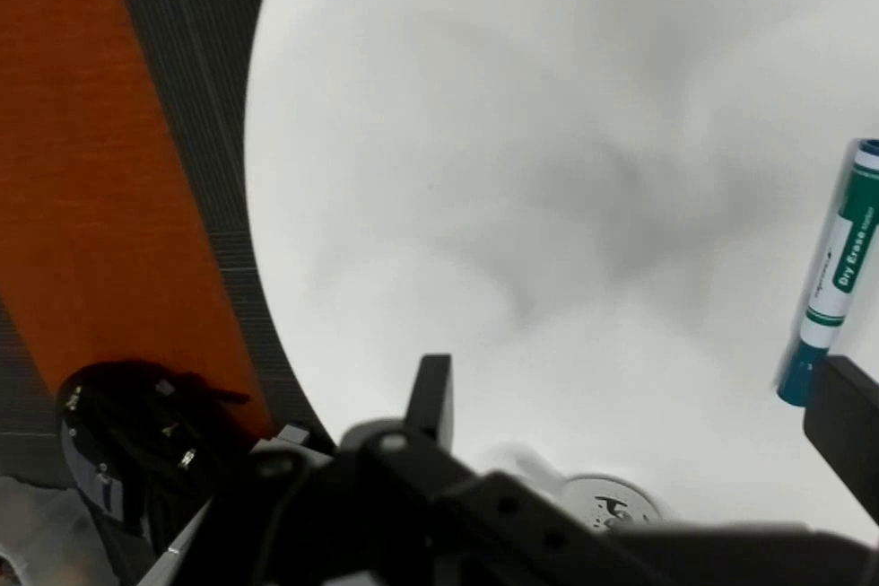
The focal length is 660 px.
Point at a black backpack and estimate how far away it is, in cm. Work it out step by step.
Pixel: (153, 442)
Edges: (89, 502), (190, 374)
Apparent size = √((190 - 89)² + (502 - 374)²) = 163 px
Real size ≈ 37.3 cm
Depth = focal length · real size / apparent size = 660 · 37.3 / 163 = 151.0 cm
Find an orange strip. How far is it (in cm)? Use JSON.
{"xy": [50, 151], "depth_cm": 132.5}
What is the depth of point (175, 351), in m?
1.504
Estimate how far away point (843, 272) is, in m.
0.282
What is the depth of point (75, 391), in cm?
147.0
